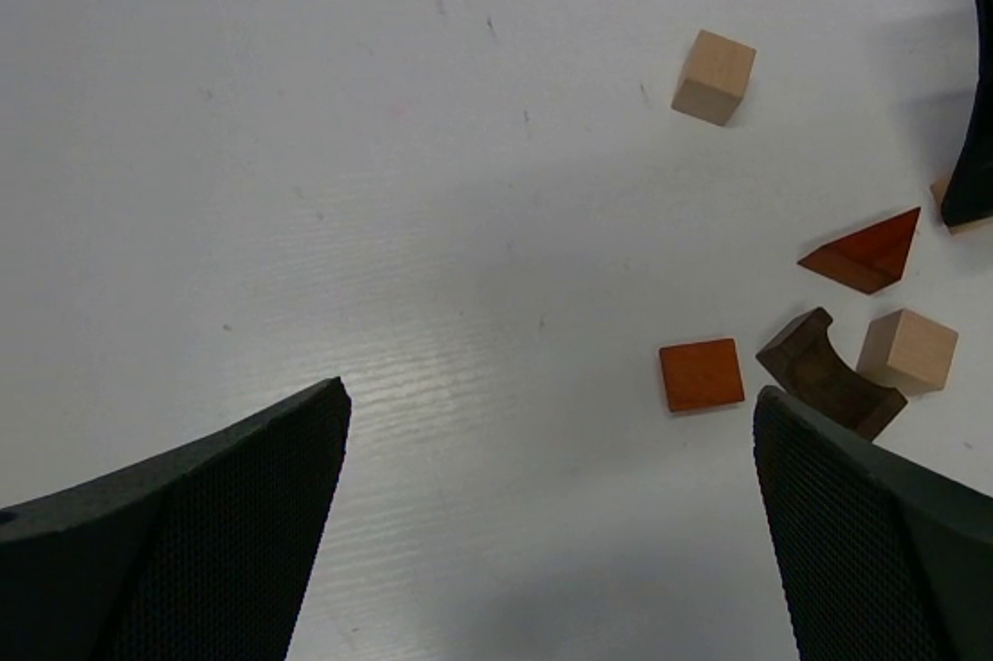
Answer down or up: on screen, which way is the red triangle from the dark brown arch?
up
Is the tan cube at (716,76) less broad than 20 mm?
no
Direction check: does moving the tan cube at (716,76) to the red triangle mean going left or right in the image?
right
